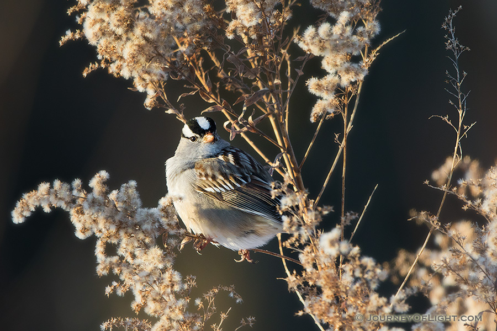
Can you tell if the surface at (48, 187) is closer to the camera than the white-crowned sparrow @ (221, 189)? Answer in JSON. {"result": true}
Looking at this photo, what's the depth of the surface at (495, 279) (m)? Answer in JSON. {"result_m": 0.360}
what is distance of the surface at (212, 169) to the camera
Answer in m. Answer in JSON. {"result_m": 0.567}
